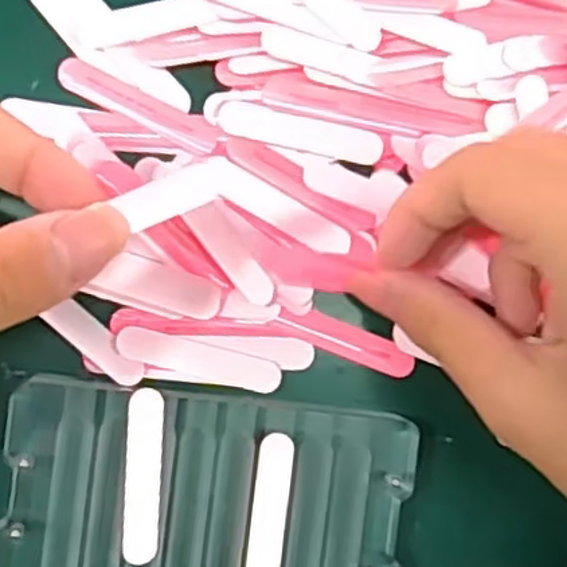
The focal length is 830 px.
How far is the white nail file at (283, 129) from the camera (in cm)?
25.3
